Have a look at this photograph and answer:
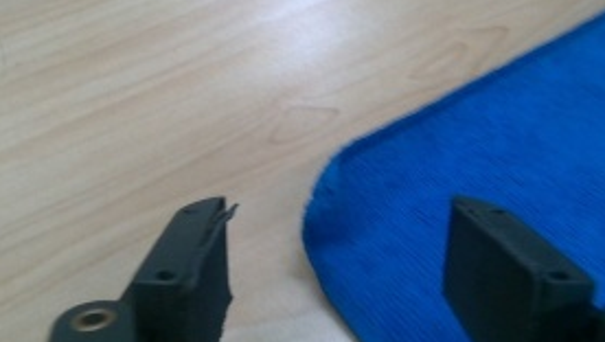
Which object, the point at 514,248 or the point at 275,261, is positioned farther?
the point at 275,261

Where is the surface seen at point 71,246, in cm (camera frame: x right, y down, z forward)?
(-7.7, 2.5, 15.5)

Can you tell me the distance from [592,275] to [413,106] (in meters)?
0.09

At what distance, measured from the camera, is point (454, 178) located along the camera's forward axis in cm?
17.6

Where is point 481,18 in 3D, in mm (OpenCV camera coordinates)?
(86, -73, 236)

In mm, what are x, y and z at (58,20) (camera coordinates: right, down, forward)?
(-115, -70, 225)

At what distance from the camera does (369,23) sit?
231 millimetres

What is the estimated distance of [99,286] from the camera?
0.15 m

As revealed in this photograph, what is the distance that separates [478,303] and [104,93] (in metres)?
0.17

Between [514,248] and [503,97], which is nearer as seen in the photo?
[514,248]

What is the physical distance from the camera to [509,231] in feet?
0.28

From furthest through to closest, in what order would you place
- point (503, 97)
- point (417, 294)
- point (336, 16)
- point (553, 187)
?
point (336, 16), point (503, 97), point (553, 187), point (417, 294)

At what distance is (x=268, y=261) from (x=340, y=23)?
0.422ft

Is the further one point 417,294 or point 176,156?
point 176,156

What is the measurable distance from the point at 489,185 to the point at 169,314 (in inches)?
5.46

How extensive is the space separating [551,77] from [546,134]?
35mm

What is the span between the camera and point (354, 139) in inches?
7.37

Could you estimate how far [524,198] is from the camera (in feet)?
0.56

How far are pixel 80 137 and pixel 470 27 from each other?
18.0cm

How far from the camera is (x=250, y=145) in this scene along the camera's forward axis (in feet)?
0.60

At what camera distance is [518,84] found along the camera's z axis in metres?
0.21

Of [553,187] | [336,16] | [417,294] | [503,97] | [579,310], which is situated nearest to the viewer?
[579,310]

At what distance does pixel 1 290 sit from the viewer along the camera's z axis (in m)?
0.14
